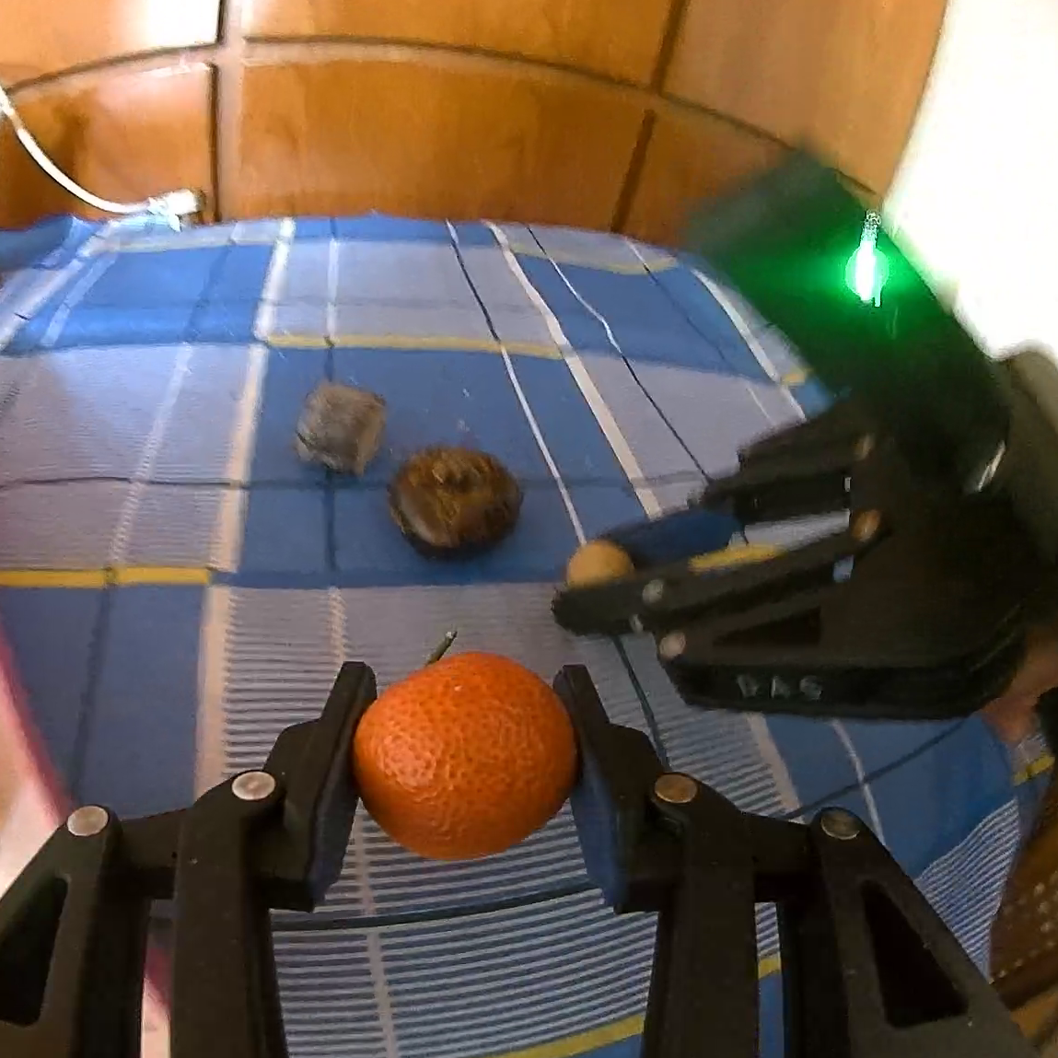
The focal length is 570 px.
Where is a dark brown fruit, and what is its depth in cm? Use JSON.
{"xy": [453, 500], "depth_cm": 19.2}
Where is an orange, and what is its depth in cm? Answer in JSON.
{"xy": [463, 754], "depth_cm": 8.1}
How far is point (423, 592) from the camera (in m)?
0.189
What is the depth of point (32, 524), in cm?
17.3
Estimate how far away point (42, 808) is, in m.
0.110
